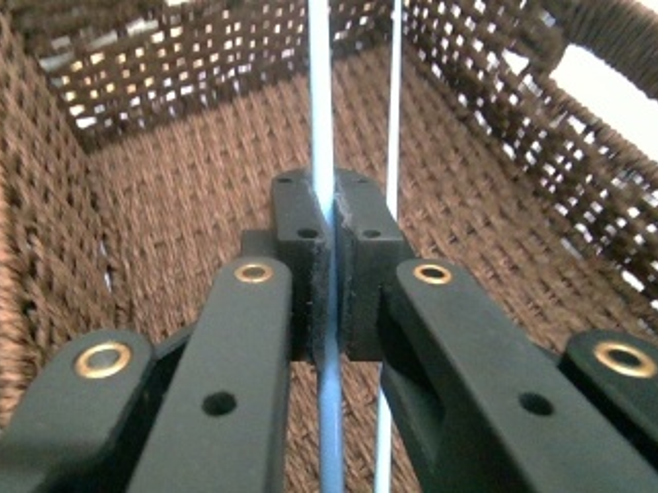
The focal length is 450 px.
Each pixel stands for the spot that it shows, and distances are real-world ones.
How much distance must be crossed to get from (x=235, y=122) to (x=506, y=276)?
19.7 centimetres

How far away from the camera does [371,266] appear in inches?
3.48

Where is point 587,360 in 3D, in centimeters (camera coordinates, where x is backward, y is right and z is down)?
(-6.5, 3.5, 1.6)

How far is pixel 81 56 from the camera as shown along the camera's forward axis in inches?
9.99

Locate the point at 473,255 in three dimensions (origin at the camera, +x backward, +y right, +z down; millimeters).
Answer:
(-255, 79, 5)

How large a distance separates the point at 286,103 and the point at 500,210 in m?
0.158

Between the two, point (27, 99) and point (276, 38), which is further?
point (276, 38)

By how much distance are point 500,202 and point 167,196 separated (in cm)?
20.2

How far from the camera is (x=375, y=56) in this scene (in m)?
0.339

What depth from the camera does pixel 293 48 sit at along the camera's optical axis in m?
0.329

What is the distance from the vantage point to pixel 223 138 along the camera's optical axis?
11.61 inches

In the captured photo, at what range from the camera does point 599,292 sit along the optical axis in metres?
0.245

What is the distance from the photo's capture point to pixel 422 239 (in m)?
0.259

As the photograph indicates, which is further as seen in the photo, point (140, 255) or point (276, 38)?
point (276, 38)

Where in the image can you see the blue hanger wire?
(321, 101)

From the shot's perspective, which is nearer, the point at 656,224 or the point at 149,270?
the point at 656,224

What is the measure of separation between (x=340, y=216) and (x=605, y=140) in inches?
7.40

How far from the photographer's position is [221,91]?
0.317 m
